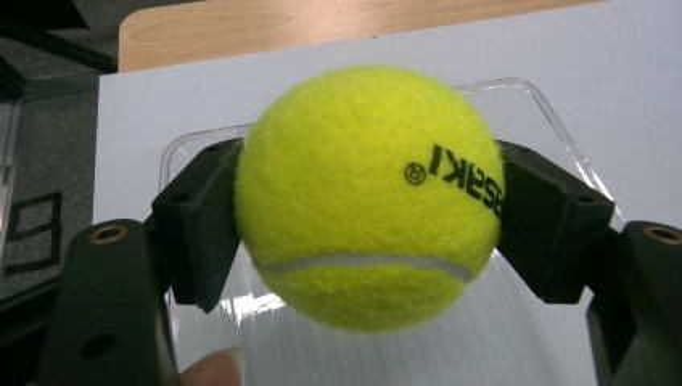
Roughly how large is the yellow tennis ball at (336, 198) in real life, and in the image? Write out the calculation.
Actual size: about 6.9 cm
Edges: (235, 198), (502, 198)
Size in the image = 502 - 235 = 267 px
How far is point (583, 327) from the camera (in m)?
0.18
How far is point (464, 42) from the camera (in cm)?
27.4
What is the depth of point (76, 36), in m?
1.32
